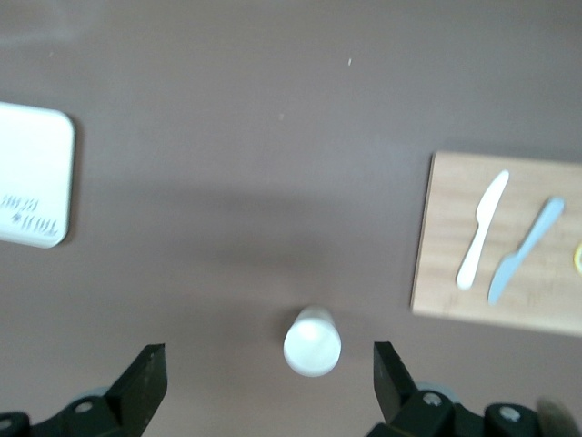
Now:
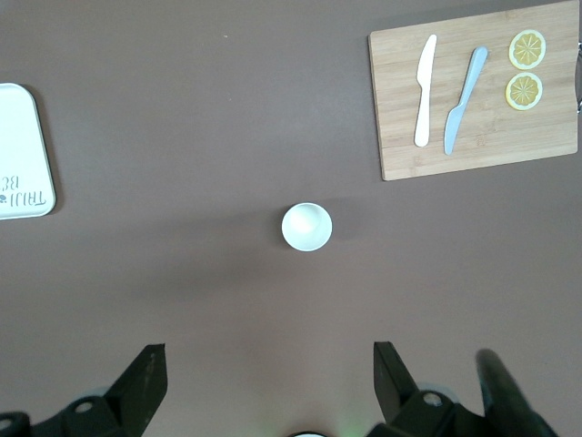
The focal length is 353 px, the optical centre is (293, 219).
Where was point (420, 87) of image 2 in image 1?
[477, 223]
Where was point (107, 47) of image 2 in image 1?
[160, 98]
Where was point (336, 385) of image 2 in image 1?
out of view
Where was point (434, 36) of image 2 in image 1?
[506, 174]
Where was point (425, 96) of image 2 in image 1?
[480, 233]
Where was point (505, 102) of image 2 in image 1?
[571, 263]
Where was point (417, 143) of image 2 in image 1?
[459, 282]
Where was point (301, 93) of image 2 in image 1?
[345, 194]
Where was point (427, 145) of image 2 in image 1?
[470, 286]
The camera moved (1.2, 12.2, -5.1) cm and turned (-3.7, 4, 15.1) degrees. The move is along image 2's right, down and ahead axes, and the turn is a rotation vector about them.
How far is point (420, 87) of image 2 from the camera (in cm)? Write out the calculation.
Match in image 1: (477, 223)
Lens distortion: small
Corrected for the turn = (477, 223) rotated by (3.7, -4, -15.1) degrees = (440, 157)
Parallax in y = 157 - 87 = 70 px
Pixels from centre = 157 - 219 = -62 px
Depth = (focal length × move down - pixels from centre × move ahead) / parallax = (353 × 12.2 - (-62) × (-5.1)) / 70 = (4306.6 - 316.2) / 70 = 3990.4 / 70 = 57.0 cm
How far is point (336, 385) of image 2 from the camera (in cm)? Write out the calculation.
Match in image 1: out of view, so can't triangulate
Depth by eye ≈ 67.8 cm
